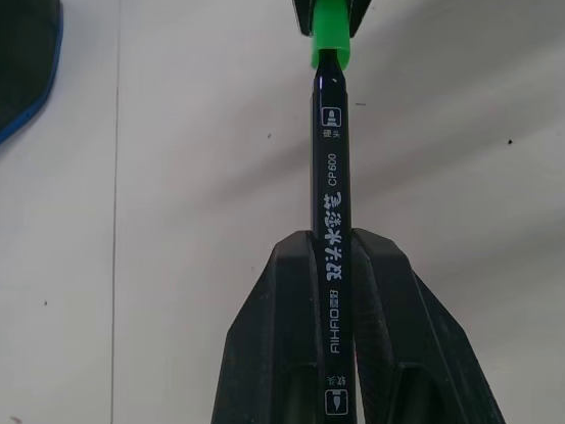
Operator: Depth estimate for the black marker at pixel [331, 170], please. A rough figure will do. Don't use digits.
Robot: ninety-six millimetres
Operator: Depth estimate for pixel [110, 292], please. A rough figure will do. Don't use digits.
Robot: two hundred fifty-six millimetres
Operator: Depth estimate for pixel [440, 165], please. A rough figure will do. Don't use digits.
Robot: one hundred fifty-nine millimetres
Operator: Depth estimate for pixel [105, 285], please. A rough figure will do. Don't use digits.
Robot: two hundred sixty-one millimetres
